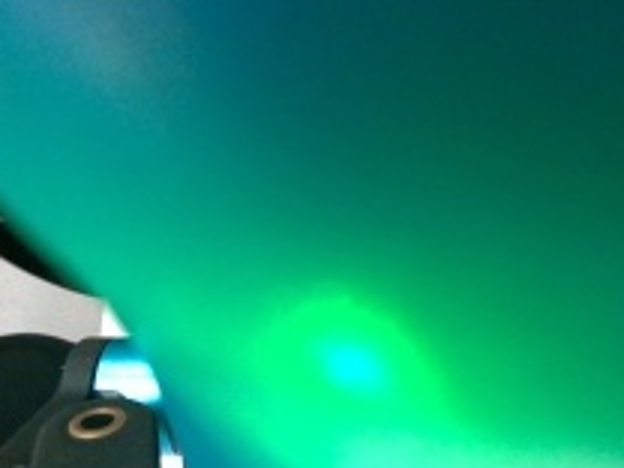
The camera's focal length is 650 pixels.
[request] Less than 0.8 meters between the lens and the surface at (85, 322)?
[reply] nope
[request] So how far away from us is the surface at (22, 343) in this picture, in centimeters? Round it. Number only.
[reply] 42
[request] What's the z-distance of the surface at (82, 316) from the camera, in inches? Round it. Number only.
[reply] 43
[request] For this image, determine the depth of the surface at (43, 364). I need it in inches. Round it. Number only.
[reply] 16
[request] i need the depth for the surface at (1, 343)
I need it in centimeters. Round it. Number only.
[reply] 43
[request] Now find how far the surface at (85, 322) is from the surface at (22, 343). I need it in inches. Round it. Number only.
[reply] 28
